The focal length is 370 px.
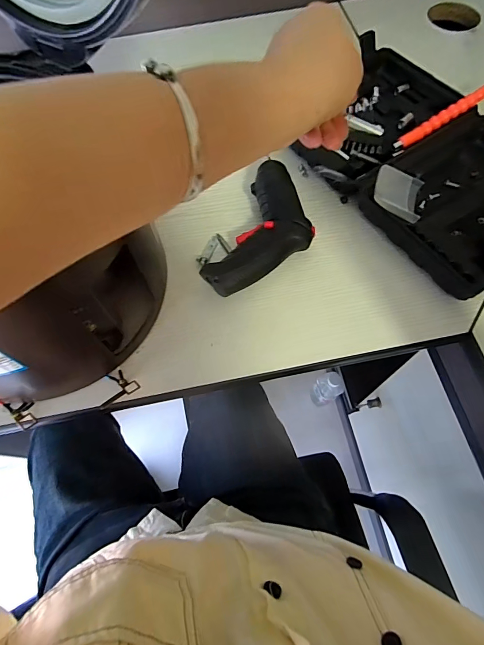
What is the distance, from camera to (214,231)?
425 millimetres

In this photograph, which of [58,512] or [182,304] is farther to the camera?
[58,512]

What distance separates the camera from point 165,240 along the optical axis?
0.421 metres

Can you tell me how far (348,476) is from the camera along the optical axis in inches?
40.16

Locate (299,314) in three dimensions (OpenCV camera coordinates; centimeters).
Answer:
(6.3, -0.9, 40.1)

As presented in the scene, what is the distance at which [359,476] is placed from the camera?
98.4 cm

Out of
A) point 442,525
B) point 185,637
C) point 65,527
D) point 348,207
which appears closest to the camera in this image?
point 185,637

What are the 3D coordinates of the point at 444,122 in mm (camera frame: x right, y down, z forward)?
(246, -243, 445)

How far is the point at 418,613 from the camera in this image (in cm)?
22.0

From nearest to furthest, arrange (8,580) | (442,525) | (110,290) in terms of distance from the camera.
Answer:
(110,290)
(442,525)
(8,580)

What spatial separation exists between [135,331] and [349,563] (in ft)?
0.864

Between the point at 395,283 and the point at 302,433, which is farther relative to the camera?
the point at 302,433

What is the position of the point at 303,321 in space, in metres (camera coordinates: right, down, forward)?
(0.067, -0.002, 0.400)

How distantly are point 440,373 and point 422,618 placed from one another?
337 mm

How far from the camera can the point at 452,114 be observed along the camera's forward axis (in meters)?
0.446

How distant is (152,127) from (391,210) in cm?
30.5

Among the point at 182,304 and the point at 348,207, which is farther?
the point at 348,207

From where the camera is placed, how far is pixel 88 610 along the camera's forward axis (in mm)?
166

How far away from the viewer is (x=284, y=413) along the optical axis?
3.550ft

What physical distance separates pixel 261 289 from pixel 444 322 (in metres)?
0.191

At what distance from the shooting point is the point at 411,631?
21.1cm

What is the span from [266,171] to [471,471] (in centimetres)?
44.6

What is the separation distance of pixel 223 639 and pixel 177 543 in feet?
0.201
